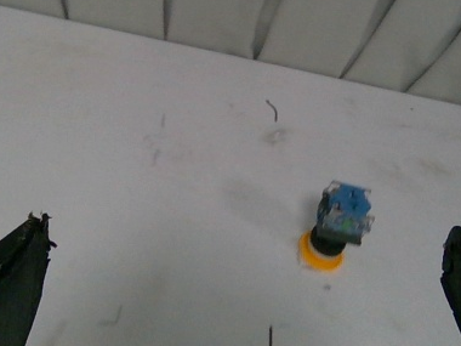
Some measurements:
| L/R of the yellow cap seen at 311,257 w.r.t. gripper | Right |
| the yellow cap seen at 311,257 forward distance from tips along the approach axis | 21.1 cm |
